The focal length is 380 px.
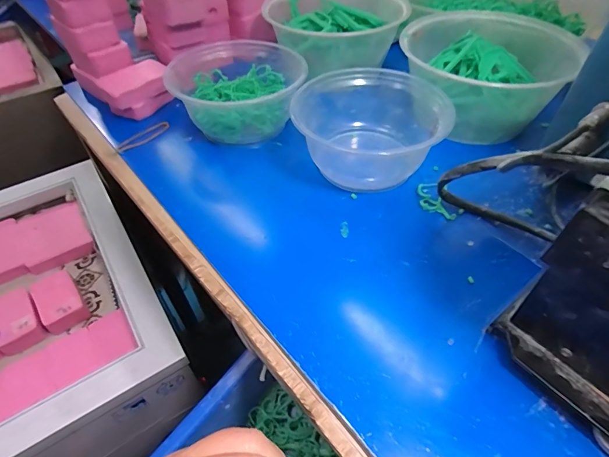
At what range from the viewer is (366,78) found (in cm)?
36.3

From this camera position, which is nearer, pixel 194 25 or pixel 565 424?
pixel 565 424

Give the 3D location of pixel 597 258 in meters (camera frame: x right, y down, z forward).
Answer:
(0.129, 0.013, 0.168)

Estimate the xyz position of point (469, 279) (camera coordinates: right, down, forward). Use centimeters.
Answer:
(11.8, 3.6, 27.3)

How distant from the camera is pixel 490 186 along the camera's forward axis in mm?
339

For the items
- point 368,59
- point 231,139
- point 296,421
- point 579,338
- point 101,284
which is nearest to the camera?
point 579,338

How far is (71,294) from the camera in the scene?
0.464 m

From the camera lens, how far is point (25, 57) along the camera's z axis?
2.701ft

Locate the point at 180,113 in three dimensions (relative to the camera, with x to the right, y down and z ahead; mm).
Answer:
(-141, -129, 431)

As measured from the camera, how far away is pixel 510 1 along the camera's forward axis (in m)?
0.486

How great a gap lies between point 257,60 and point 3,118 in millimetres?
527

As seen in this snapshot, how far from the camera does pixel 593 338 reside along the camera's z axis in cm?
19.4

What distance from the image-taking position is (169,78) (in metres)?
0.386

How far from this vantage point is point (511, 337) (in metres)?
0.228

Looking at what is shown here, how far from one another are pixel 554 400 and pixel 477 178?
19.3 centimetres

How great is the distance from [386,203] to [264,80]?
0.192 m

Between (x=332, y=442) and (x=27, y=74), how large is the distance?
87.8 cm

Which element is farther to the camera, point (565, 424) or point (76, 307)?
point (76, 307)

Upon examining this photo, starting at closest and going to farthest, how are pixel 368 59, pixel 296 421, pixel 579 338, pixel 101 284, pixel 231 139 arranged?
pixel 579 338 → pixel 296 421 → pixel 231 139 → pixel 368 59 → pixel 101 284

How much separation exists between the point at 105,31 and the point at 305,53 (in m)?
0.216

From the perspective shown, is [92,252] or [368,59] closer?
[368,59]

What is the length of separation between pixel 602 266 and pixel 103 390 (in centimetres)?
41.6

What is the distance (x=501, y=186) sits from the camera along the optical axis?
0.339 metres
